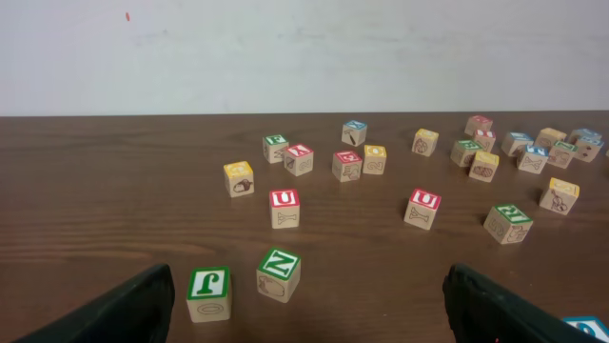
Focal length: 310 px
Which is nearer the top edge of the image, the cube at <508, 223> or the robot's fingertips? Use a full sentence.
The cube at <508, 223> is closer to the top edge than the robot's fingertips.

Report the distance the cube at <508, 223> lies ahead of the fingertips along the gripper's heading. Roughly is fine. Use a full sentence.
The approach-axis offset between the TCP and the cube at <508, 223> is 194 millimetres.

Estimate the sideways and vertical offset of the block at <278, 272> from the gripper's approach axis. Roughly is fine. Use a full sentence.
Move the gripper 23 millimetres to the left and 114 millimetres down.

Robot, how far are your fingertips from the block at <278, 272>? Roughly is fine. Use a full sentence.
The separation between the fingertips and the block at <278, 272> measures 167 millimetres.

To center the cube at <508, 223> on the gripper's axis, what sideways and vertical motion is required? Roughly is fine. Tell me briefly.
Shift 211 millimetres to the right and 117 millimetres down.

